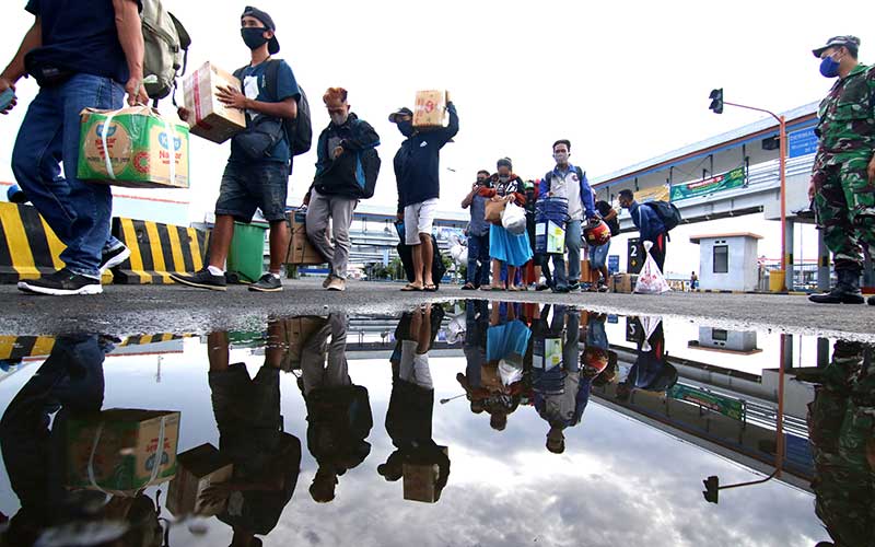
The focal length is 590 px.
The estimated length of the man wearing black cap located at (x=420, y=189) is 1.46 meters.
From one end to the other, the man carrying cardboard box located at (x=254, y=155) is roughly 1.61 meters.
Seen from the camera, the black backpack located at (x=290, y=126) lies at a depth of 3.54 meters.
